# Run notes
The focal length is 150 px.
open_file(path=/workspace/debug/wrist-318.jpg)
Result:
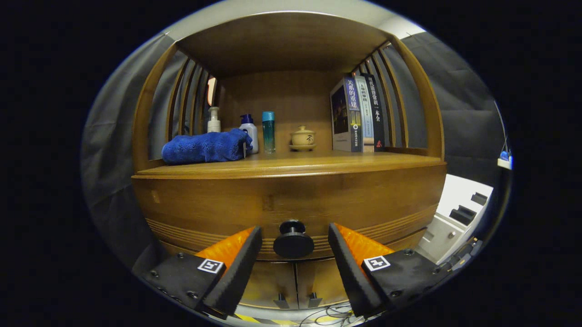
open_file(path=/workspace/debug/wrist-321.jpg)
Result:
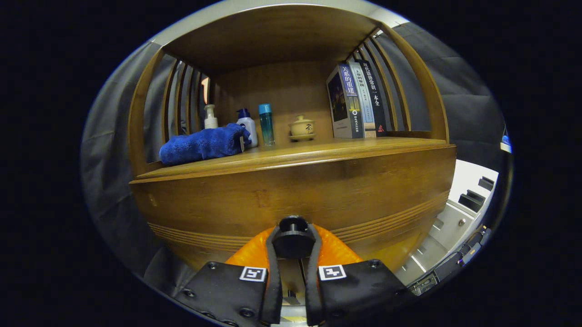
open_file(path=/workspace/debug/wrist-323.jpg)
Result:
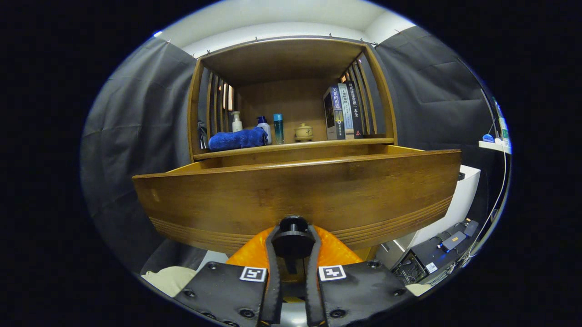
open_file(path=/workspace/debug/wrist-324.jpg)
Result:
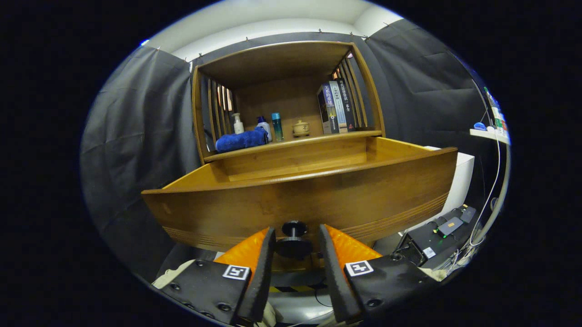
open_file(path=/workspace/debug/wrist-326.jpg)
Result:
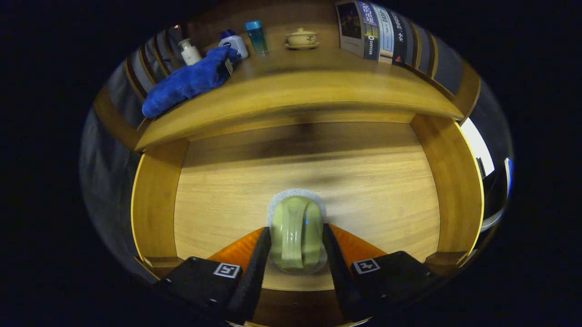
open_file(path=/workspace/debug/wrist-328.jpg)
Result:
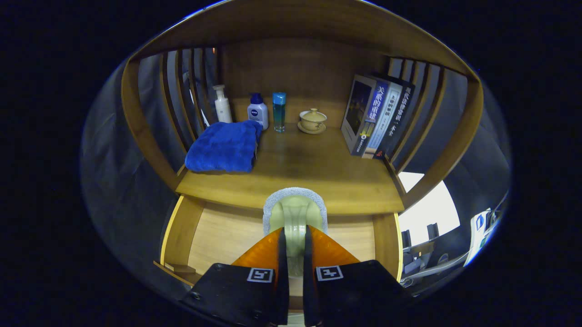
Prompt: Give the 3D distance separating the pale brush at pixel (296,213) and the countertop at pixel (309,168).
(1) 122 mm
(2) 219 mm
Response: (2) 219 mm

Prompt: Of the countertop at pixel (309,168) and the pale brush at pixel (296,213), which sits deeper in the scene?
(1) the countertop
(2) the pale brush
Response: (1) the countertop

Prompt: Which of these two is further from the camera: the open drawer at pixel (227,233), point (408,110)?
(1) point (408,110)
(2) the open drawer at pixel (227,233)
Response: (2) the open drawer at pixel (227,233)

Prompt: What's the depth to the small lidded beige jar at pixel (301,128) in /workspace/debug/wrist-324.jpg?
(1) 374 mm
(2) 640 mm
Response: (2) 640 mm

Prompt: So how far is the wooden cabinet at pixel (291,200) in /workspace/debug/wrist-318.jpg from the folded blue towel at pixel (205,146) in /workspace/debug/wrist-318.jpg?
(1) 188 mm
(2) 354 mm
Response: (1) 188 mm

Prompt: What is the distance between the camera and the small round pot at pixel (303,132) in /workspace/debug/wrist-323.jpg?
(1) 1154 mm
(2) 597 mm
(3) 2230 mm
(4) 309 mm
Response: (2) 597 mm

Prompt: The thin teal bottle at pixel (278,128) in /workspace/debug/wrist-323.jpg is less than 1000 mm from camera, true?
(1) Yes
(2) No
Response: (1) Yes

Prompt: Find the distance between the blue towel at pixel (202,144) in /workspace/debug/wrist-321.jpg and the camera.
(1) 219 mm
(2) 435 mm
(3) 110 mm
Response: (1) 219 mm

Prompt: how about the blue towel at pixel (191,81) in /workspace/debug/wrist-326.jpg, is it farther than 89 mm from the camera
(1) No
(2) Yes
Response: (2) Yes

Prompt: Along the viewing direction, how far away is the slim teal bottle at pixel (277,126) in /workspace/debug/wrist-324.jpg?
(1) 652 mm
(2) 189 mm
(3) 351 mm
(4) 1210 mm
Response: (1) 652 mm

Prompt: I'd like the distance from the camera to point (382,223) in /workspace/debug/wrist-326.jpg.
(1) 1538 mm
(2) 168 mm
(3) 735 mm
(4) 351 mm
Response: (2) 168 mm

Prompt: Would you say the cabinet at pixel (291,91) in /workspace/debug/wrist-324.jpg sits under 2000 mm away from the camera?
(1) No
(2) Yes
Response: (2) Yes

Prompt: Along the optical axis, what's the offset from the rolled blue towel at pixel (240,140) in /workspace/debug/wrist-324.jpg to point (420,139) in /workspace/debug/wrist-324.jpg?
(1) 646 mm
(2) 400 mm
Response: (2) 400 mm

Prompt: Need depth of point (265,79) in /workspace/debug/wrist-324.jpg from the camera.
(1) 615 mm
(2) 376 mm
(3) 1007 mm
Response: (1) 615 mm

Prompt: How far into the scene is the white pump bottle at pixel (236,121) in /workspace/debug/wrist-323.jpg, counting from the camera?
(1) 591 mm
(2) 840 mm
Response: (1) 591 mm

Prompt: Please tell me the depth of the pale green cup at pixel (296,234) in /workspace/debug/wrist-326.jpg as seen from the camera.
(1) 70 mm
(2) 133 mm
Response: (2) 133 mm

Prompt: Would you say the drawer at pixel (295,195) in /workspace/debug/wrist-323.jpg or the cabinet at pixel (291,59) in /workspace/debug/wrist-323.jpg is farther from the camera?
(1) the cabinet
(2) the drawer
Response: (1) the cabinet

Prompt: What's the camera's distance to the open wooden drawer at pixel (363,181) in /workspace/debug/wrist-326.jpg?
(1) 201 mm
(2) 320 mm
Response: (1) 201 mm

